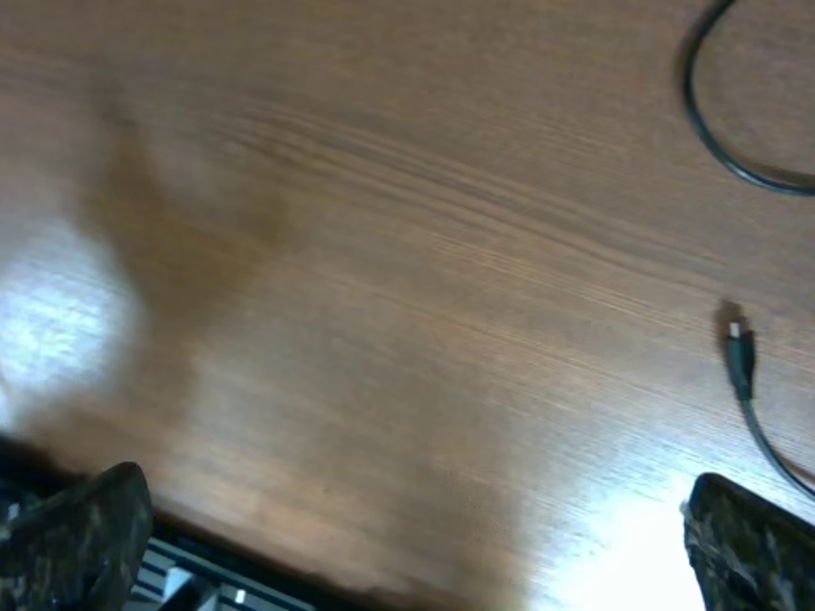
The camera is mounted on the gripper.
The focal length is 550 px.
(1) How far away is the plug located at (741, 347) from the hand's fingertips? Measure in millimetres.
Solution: 319
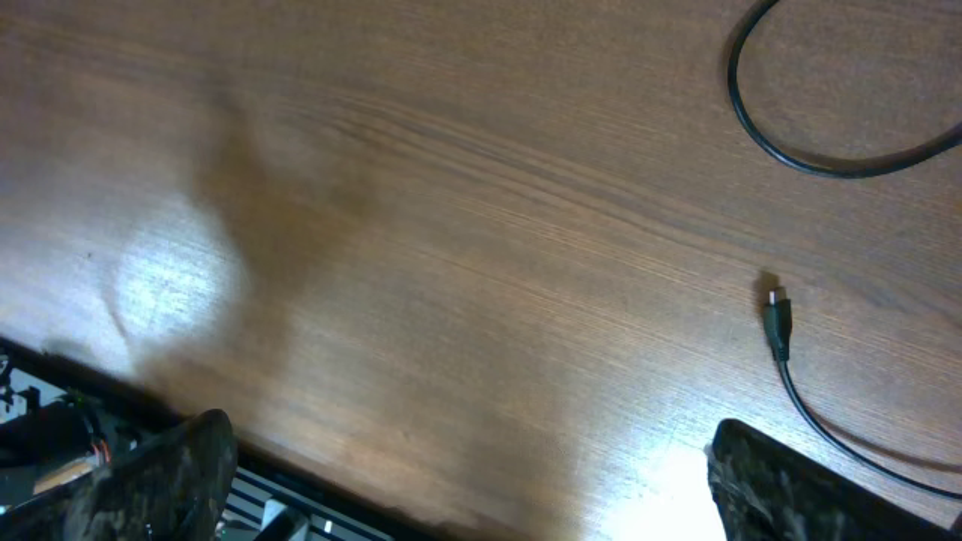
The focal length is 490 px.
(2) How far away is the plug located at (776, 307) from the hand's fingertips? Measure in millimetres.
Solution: 320
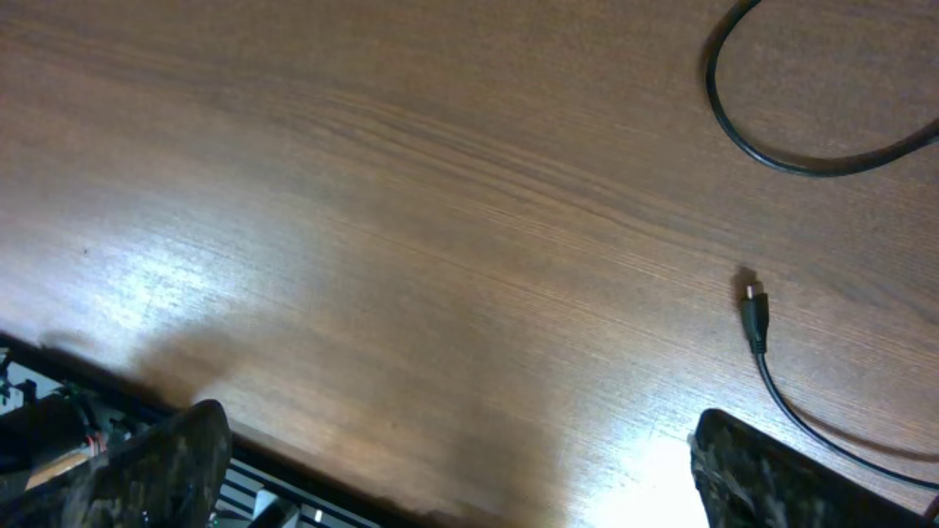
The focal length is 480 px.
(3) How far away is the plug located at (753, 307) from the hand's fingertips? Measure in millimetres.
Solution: 320
